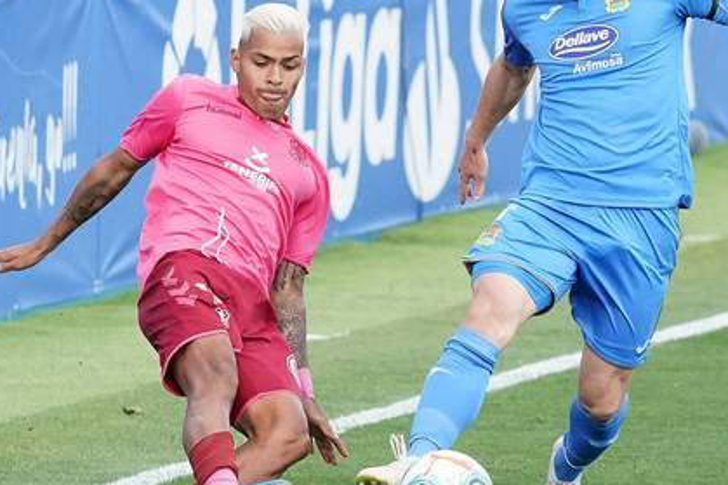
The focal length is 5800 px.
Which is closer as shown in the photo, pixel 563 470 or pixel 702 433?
pixel 563 470

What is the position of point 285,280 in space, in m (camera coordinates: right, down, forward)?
(-0.24, 0.12, 18.16)

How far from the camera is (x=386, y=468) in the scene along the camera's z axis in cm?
1619

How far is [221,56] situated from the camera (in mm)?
30394

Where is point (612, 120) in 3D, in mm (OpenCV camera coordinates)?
(765, -375, 17851)

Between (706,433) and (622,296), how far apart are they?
4673 mm

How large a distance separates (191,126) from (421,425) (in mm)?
1870

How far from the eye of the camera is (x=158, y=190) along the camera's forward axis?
59.6ft

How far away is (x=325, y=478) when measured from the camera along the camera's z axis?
20430 mm

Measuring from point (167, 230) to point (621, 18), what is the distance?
155 cm

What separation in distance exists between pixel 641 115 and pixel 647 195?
0.28 meters

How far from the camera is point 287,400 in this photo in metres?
17.8

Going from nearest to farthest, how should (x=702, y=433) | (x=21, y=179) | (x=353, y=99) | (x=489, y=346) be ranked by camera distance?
1. (x=489, y=346)
2. (x=702, y=433)
3. (x=21, y=179)
4. (x=353, y=99)

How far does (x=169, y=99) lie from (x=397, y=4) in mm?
15334

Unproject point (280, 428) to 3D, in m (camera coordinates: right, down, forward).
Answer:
(-0.25, 0.57, 17.69)

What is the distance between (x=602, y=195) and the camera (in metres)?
17.7

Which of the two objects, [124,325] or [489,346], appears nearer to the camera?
[489,346]

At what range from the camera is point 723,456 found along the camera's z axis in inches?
843

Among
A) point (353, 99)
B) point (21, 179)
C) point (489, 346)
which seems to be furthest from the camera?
point (353, 99)

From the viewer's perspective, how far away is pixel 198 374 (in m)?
17.4

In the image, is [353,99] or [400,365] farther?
[353,99]

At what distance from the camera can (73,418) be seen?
907 inches

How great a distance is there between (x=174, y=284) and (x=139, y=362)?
8184mm
